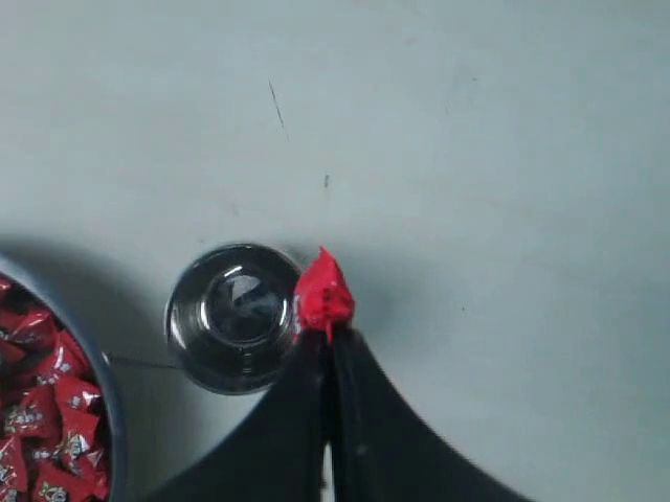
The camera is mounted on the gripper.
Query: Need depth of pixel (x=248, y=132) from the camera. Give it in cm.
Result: 30.7 centimeters
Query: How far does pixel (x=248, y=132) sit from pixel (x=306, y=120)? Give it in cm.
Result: 3.5 centimeters
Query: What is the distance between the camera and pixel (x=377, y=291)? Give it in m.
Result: 0.312 meters
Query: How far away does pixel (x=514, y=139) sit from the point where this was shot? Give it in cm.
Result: 33.2 centimeters
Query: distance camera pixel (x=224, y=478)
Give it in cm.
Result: 6.3 centimeters
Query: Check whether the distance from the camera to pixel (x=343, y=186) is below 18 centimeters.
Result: no
